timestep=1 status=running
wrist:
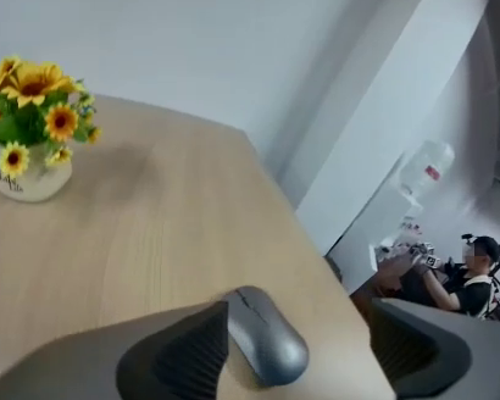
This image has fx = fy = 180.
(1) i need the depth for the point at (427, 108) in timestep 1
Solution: The camera is 665 mm from the point at (427, 108) in timestep 1.
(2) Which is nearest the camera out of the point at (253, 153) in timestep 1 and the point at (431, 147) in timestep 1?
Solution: The point at (253, 153) in timestep 1 is nearer.
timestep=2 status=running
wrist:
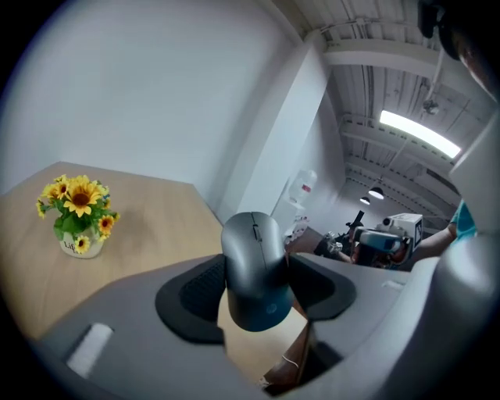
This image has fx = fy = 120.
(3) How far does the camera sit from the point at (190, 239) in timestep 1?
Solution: Its depth is about 248 mm.
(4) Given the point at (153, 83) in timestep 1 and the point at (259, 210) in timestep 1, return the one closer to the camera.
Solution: That's the point at (259, 210) in timestep 1.
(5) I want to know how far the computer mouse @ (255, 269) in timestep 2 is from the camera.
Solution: Looks like 93 mm.
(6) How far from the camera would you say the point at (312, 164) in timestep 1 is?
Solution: 853 mm or so.
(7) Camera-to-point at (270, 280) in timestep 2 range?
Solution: That's 91 mm.
